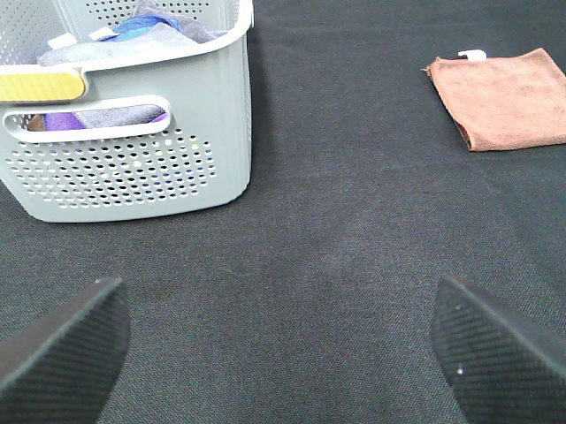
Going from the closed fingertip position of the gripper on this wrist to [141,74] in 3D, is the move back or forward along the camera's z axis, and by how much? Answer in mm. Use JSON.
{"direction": "forward", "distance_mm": 175}

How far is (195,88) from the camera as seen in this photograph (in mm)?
315

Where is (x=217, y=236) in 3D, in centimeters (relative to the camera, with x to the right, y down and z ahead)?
(-6.1, 4.2, 41.6)

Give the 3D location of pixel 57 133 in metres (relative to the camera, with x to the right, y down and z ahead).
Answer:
(-0.167, -0.044, 0.327)

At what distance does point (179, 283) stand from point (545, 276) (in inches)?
12.62

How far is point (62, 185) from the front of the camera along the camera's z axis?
1.236ft

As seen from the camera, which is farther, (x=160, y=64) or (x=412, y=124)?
(x=412, y=124)

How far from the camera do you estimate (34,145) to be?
0.338 m

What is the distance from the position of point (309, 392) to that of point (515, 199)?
27.8 centimetres

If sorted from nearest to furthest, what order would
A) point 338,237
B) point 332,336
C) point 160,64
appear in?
1. point 160,64
2. point 332,336
3. point 338,237

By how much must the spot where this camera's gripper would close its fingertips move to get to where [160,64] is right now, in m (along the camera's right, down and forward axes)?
(-0.080, -0.117, 0.171)

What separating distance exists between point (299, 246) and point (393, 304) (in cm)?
9.6

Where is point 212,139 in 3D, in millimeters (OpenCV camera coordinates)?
(-57, -44, 359)

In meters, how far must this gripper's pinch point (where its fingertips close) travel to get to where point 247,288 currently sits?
0.267

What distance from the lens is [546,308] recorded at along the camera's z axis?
1.198 feet

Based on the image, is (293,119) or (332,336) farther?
(293,119)

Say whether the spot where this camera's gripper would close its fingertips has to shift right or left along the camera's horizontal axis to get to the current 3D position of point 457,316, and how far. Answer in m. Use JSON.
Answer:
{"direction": "right", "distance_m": 0.042}

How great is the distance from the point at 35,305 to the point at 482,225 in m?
0.408

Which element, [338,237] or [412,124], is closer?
[338,237]

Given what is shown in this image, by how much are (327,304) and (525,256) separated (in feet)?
0.612

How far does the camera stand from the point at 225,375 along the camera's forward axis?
336 mm

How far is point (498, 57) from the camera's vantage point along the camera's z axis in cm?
58.8

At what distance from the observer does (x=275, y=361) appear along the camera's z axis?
34.3 centimetres

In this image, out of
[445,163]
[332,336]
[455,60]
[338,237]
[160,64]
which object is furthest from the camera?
[455,60]

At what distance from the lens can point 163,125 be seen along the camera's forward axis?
33.3 centimetres

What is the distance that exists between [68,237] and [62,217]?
0.020 metres

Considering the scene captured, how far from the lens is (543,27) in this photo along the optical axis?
0.633 m
